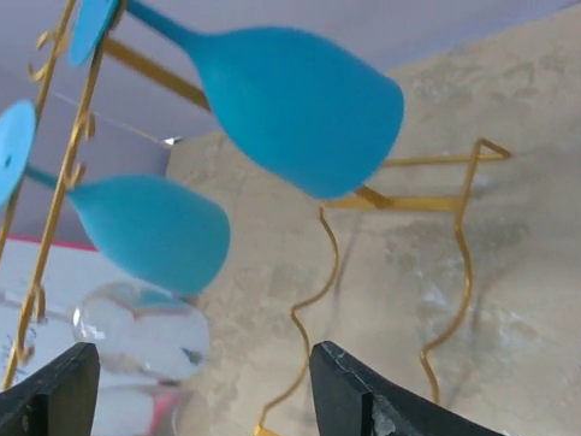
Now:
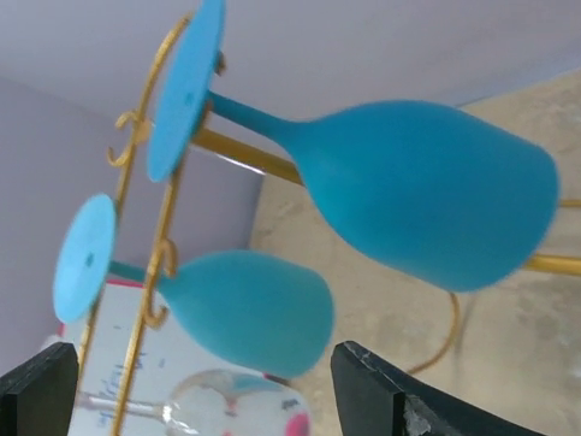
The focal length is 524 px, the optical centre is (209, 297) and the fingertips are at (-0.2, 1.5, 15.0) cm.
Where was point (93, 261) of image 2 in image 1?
[10, 163]
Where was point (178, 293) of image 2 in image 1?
[88, 203]
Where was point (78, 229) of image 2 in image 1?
out of view
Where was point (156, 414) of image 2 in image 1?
[67, 317]
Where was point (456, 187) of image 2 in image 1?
[326, 98]
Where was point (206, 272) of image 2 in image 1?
[116, 190]
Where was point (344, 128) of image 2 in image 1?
[240, 43]
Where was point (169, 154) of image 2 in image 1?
[90, 39]
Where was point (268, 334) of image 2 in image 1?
[172, 251]
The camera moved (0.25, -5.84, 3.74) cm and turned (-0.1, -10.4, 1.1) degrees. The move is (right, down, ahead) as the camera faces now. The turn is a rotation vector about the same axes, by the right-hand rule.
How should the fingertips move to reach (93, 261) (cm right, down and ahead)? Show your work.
Same point in image 1: (10, 163)
Lens distortion: small
Without the rotation = (10, 163) rotated by (0.1, 10.4, -1.1) degrees = (110, 172)
Parallax in y = 172 − 261 = -89 px
Pixels from centre = 172 − 297 = -125 px
Depth = (focal length × move down − pixels from centre × move ahead) ÷ parallax = (524 × (-5.84) − (-125) × 3.74) ÷ (-89) = (-3060.16 − (-467.5)) ÷ (-89) = -2592.66 ÷ (-89) = 29.1 cm
Right of the camera = (x − centre x) × depth ÷ focal length = (93 − 209) × 29.1 ÷ 524 = -6.4 cm
Down from the camera = (y − centre y) × depth ÷ focal length = (261 − 297) × 29.1 ÷ 524 = -2.0 cm
From the fingertips = (right, down, depth) − fingertips = (-6.4, -2.0, 29.1) − (-0.2, 1.5, 15.0) = (-6.2, -3.5, 14.1) cm
If I closed now, would that point be between the fingertips? no
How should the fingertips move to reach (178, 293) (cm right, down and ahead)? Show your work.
Same point in image 1: (88, 203)
Lens distortion: small
Without the rotation = (88, 203) rotated by (0.1, 10.4, -1.1) degrees = (183, 206)
Parallax in y = 206 − 293 = -87 px
Pixels from centre = 206 − 297 = -91 px
Depth = (focal length × move down − pixels from centre × move ahead) ÷ parallax = (524 × (-5.84) − (-91) × 3.74) ÷ (-87) = (-3060.16 − (-340.34)) ÷ (-87) = -2719.82 ÷ (-87) = 31.3 cm
Right of the camera = (x − centre x) × depth ÷ focal length = (178 − 209) × 31.3 ÷ 524 = -1.9 cm
Down from the camera = (y − centre y) × depth ÷ focal length = (293 − 297) × 31.3 ÷ 524 = -0.2 cm
From the fingertips = (right, down, depth) − fingertips = (-1.9, -0.2, 31.3) − (-0.2, 1.5, 15.0) = (-1.7, -1.7, 16.3) cm
If I closed now, would that point be between the fingertips? no
